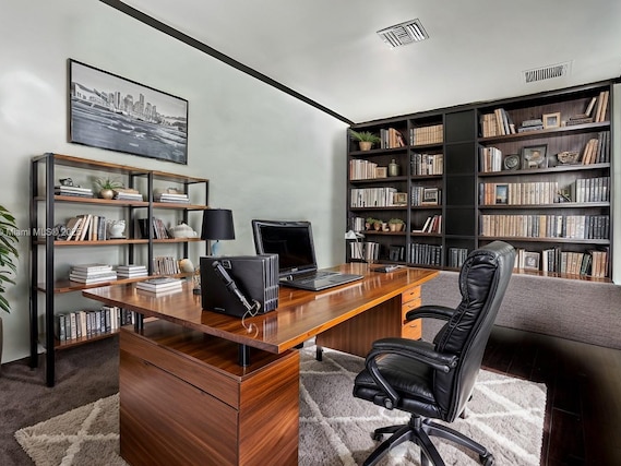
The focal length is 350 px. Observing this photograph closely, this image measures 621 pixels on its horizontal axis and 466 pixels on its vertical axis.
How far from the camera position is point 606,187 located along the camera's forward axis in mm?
3720

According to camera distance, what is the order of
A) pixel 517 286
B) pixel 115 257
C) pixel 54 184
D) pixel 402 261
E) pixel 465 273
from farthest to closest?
pixel 402 261 → pixel 517 286 → pixel 115 257 → pixel 54 184 → pixel 465 273

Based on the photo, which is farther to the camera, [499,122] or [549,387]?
[499,122]

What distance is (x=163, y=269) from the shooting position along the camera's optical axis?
2989 millimetres

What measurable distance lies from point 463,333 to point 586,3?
276 cm

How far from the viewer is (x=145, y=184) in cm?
295

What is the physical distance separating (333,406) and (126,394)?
1.11 meters

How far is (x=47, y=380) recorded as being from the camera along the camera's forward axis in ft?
6.92

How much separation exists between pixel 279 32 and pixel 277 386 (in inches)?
112

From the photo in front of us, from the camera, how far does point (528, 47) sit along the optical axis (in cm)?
318

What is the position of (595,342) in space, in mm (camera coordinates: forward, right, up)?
(3375, 2644, -1017)

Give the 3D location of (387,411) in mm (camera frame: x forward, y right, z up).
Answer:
(1970, 428, -998)

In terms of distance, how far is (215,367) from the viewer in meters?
1.13

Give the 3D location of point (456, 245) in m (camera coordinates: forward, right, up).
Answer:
(4.57, 1.86, -0.15)

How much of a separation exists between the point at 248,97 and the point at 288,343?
3406 mm

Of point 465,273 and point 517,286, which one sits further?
point 517,286

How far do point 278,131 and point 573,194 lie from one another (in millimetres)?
3397

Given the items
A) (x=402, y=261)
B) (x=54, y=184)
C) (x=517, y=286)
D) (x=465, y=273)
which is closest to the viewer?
(x=465, y=273)

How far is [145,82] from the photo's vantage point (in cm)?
293

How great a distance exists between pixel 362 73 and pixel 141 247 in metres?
2.81

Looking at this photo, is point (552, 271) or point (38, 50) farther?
point (552, 271)

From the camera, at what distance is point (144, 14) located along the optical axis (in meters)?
2.80

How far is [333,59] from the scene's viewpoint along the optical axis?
11.2ft
